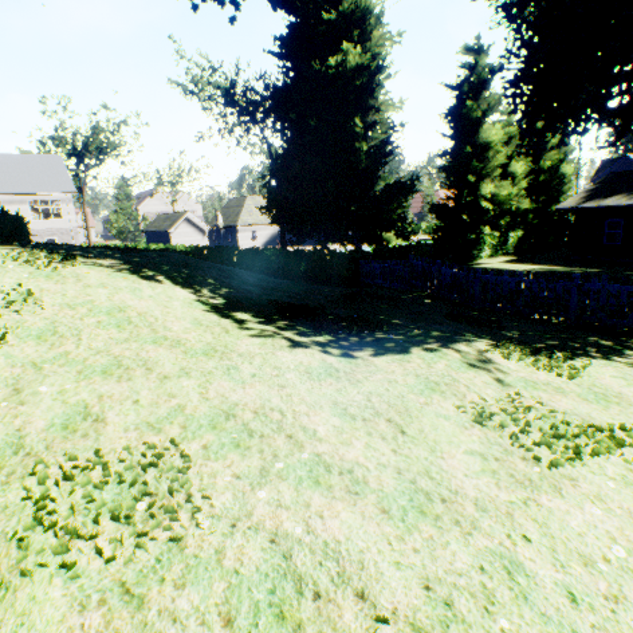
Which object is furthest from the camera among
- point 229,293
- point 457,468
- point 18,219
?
point 18,219

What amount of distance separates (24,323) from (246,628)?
5944mm

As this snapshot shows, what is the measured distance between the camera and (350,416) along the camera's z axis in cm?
502

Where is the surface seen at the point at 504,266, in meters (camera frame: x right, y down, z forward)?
(12.54, -3.38, 29.52)

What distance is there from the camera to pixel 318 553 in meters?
3.09

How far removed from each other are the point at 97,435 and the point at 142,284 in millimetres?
5626

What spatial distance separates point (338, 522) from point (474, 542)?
1020mm

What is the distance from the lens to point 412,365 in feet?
22.1

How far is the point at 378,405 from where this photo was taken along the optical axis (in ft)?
17.5

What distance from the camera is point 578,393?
6.30m

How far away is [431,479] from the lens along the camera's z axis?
13.4 feet

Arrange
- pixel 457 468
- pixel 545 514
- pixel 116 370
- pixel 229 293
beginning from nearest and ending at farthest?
1. pixel 545 514
2. pixel 457 468
3. pixel 116 370
4. pixel 229 293

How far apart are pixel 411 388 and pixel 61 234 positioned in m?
46.8

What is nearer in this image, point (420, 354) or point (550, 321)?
point (420, 354)

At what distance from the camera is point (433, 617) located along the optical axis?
2707 millimetres

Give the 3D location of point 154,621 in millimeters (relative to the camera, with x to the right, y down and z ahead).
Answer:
(-953, 1790, 2483)

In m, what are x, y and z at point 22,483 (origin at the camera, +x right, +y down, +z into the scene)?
(-2.47, 1.40, 3.47)

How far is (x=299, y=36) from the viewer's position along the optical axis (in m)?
32.9

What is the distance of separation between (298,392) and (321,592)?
283 centimetres

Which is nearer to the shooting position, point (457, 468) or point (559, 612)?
point (559, 612)

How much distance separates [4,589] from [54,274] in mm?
7247

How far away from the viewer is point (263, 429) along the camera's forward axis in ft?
14.8
